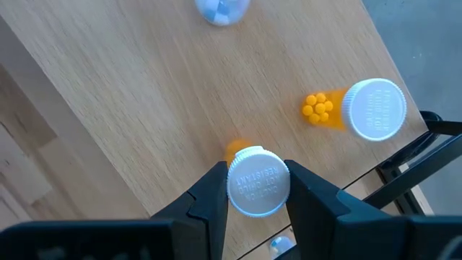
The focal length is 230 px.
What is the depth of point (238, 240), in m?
0.161
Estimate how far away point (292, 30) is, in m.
0.149
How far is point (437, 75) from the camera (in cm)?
116.6
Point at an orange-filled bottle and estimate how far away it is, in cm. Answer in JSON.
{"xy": [362, 108], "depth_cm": 9.6}
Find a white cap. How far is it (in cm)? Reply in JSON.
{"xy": [374, 100], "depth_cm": 9.6}
